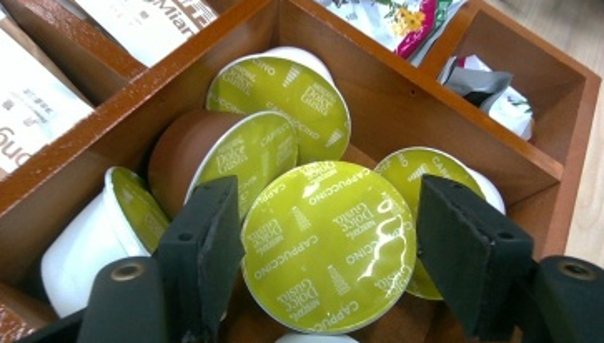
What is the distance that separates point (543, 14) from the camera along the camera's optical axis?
26.9 cm

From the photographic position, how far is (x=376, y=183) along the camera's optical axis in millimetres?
113

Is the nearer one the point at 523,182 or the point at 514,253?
the point at 514,253

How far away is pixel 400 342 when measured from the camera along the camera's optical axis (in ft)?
0.440

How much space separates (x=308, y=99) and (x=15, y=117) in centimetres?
8.8

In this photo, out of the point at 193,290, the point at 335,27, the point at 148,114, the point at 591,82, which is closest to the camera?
the point at 193,290

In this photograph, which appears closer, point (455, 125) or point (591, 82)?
point (455, 125)

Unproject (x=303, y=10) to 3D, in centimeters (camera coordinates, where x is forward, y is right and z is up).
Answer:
(13.2, 0.0, 5.8)

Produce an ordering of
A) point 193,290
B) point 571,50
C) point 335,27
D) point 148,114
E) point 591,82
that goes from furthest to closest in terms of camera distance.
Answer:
point 571,50 > point 591,82 > point 335,27 > point 148,114 > point 193,290

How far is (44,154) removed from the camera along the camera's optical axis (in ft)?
0.277

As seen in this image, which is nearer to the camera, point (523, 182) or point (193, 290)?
point (193, 290)

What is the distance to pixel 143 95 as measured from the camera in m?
0.099

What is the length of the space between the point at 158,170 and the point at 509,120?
0.459 ft

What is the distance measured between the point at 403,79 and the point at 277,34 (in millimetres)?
52

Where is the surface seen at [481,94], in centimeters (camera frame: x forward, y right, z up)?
(14.0, 6.9, 3.0)

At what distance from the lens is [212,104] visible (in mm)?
131

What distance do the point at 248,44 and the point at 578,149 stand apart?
12.6 cm

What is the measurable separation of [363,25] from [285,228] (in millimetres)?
95

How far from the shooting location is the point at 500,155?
0.427 feet

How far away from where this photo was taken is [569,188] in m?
0.123

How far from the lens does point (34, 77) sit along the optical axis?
0.352 feet

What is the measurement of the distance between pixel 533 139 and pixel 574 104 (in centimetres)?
2.0

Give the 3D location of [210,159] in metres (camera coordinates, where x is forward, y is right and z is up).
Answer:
(0.096, -0.025, 0.003)
